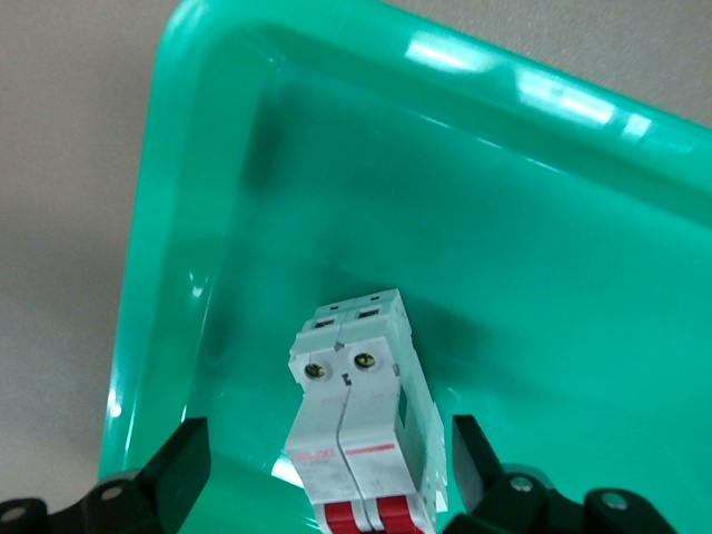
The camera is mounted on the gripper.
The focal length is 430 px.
<question>How distant is the green tray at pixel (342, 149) from the gripper fingertips?</question>
<answer>0.104 m</answer>
<question>How distant is the breaker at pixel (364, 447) from the gripper fingertips?</question>
<answer>0.040 m</answer>
